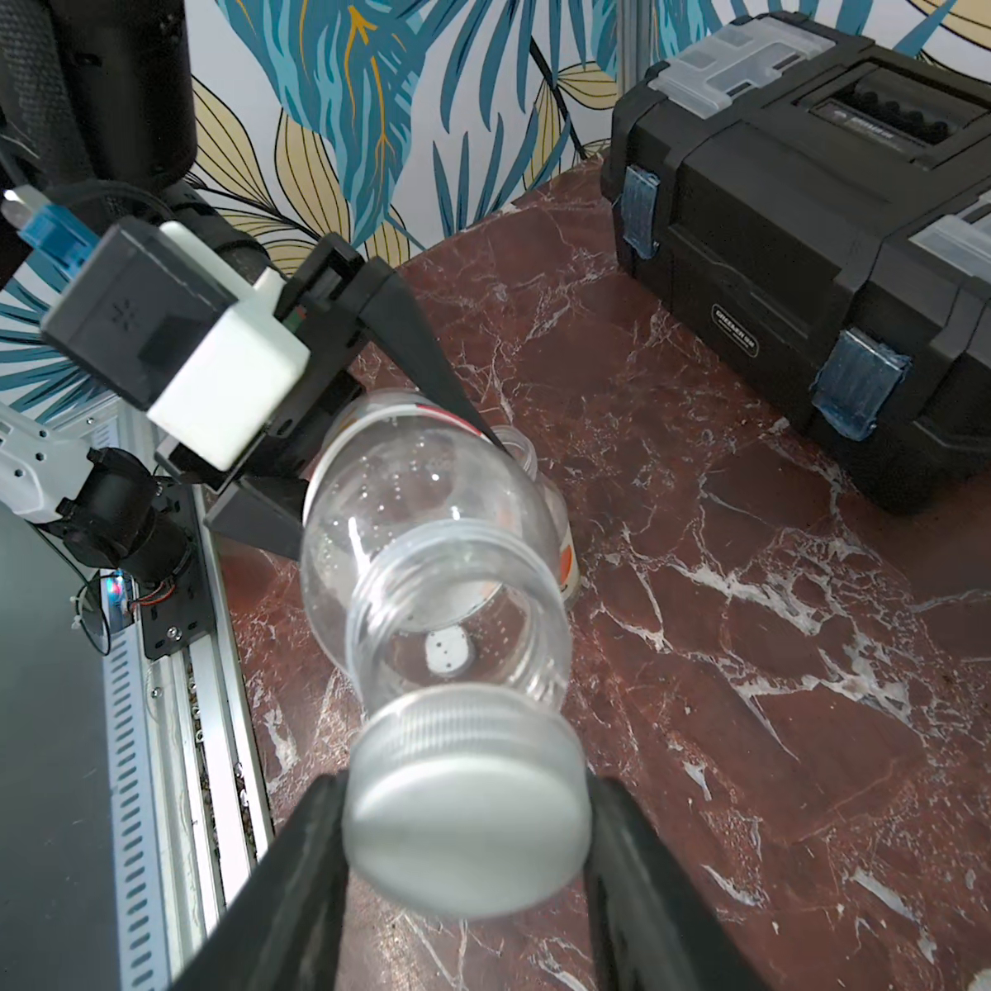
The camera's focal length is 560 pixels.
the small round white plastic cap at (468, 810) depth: 85 mm
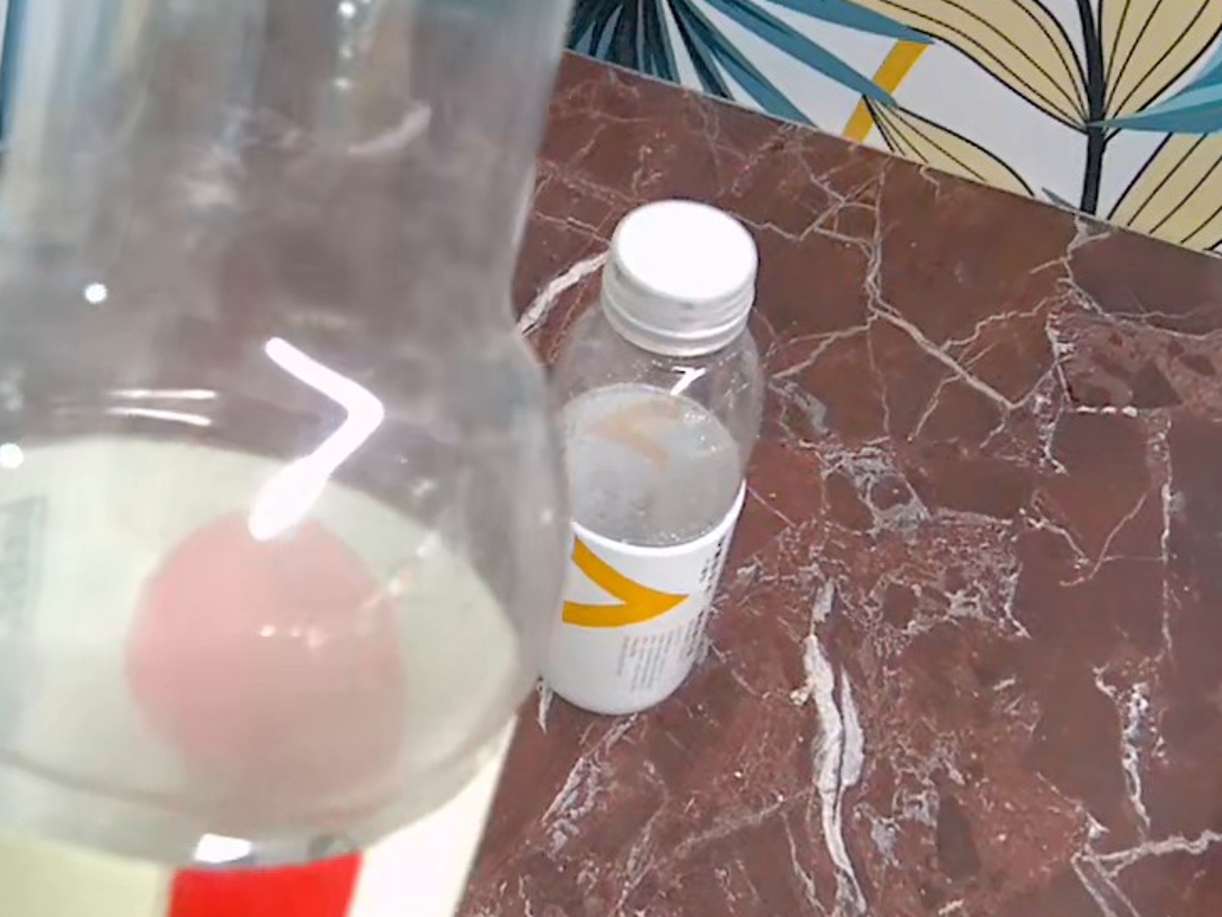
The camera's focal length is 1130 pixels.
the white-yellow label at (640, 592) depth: 365 mm
